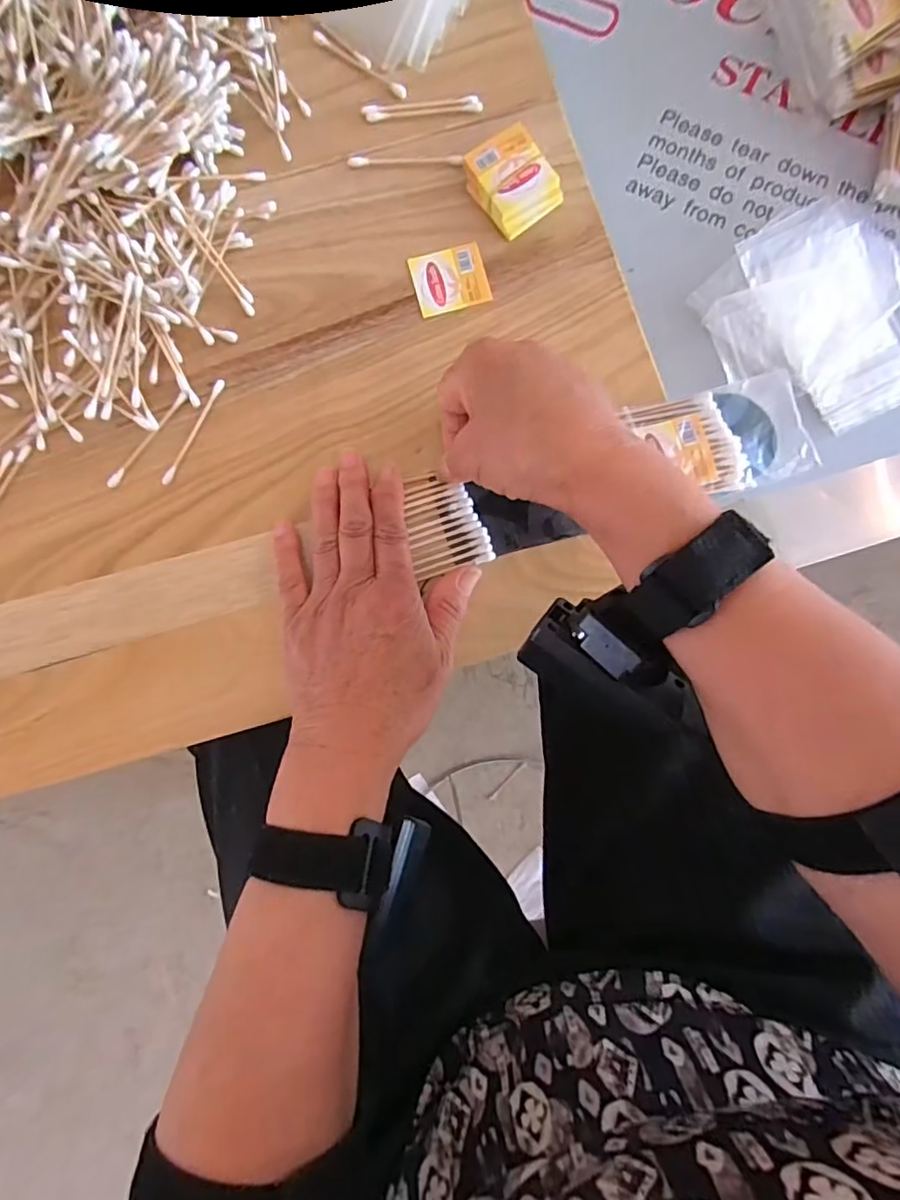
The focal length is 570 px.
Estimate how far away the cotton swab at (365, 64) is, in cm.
35.3
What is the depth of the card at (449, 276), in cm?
34.0
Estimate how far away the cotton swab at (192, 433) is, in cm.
33.6
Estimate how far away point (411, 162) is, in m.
0.346
